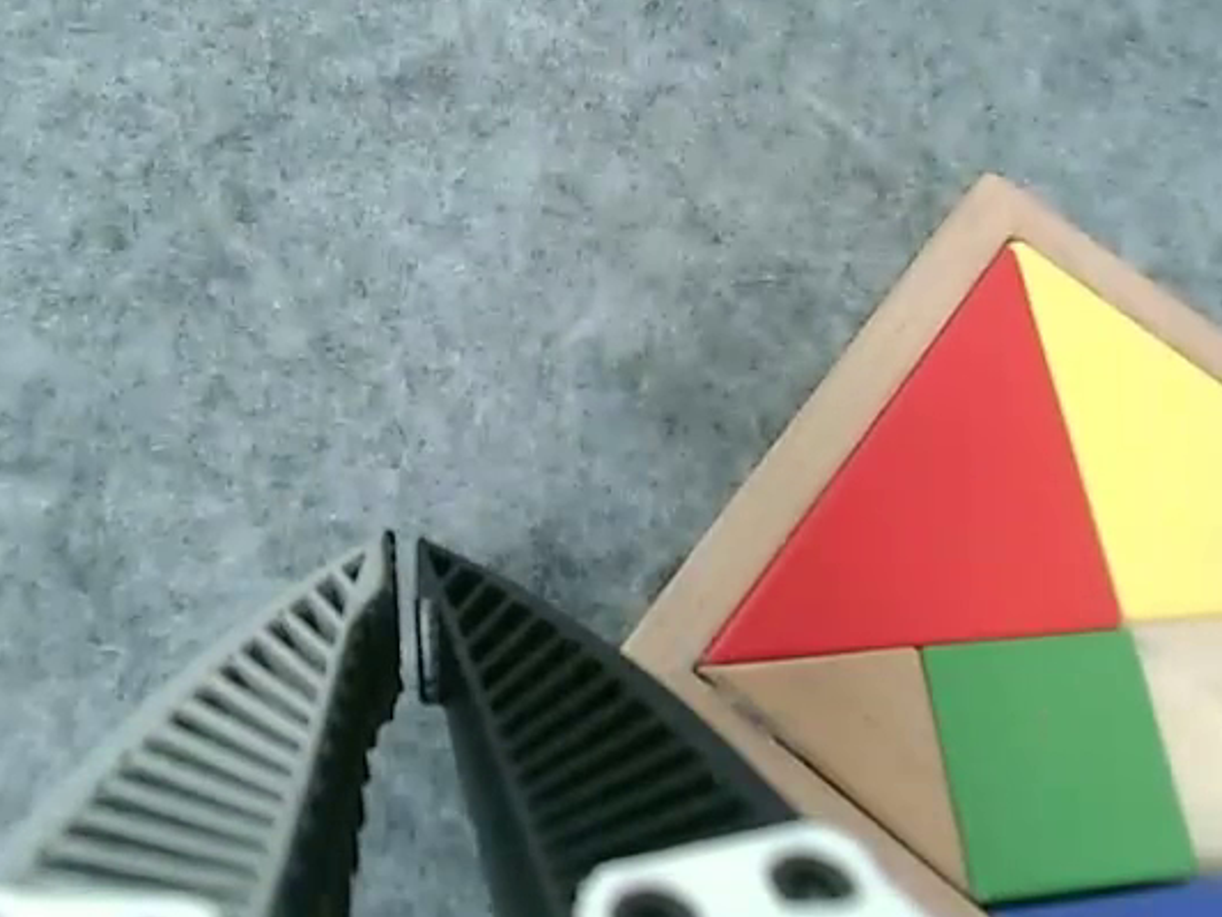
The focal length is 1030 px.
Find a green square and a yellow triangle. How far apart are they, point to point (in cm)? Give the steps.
Green square: at (1066, 805), depth ~ 15.1 cm
Yellow triangle: at (1168, 444), depth ~ 17.1 cm
Offset in the image plane ~ 5.8 cm
Depth offset = 17.1 - 15.1 = 2.0 cm
Straight-line distance = sqrt(offset in the image plane**2 + depth offset**2) = sqrt(5.8**2 + 2.0**2) = 6.1 cm
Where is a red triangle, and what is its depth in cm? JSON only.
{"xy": [949, 532], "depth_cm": 16.3}
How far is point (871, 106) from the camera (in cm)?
19.6
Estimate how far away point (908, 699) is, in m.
0.155
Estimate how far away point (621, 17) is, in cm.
20.0
